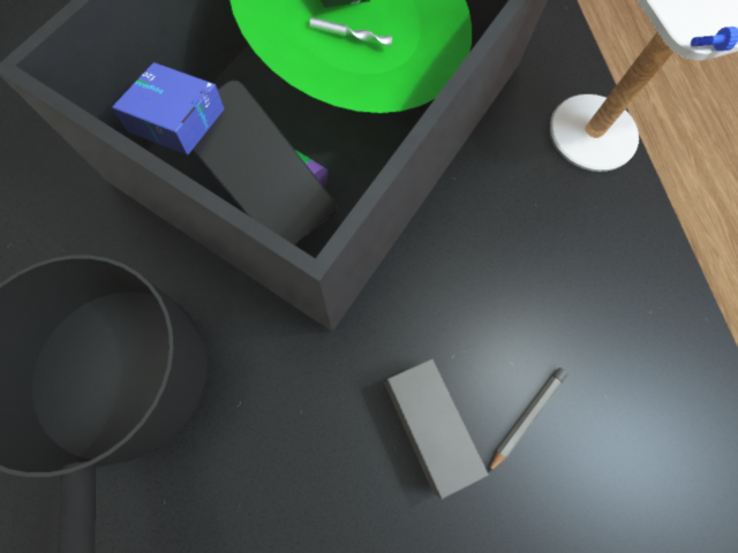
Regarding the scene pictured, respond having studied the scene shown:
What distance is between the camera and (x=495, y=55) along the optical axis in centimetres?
40.5

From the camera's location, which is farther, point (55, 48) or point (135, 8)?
point (135, 8)

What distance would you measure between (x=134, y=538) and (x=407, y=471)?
24.6cm

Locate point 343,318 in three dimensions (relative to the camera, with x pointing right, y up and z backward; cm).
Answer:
(-2.6, -4.3, -47.2)

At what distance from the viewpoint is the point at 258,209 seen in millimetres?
441

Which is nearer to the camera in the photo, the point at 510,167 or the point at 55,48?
the point at 55,48

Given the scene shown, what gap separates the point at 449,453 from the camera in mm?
391

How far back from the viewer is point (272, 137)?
43.9 cm

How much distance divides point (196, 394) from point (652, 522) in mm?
430

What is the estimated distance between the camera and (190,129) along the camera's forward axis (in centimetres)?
39.2

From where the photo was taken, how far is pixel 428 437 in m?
0.395

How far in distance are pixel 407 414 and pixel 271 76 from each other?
41.8 cm

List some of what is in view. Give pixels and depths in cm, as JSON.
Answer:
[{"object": "pencil", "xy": [528, 417], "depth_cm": 43.7}, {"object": "box", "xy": [170, 107], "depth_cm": 38.6}]

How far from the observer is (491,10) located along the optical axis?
0.521 meters

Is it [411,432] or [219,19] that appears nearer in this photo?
[411,432]

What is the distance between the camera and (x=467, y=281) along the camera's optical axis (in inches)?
19.17

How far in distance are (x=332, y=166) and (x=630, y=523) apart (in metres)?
0.454

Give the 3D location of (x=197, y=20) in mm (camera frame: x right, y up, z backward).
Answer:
(-177, 264, -481)
